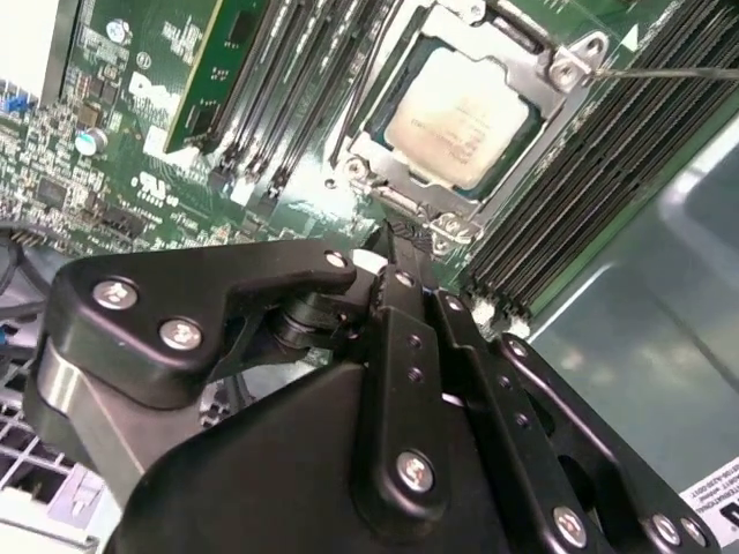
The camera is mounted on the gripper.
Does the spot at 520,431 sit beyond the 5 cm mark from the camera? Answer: yes
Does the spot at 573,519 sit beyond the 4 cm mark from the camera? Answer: yes
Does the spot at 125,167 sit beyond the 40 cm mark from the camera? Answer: no
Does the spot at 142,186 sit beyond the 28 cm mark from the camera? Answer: no
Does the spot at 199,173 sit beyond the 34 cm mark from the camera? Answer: no
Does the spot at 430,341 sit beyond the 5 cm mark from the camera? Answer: yes
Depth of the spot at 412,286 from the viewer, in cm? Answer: around 12.5 cm
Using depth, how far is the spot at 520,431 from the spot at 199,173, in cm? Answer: around 16.2 cm
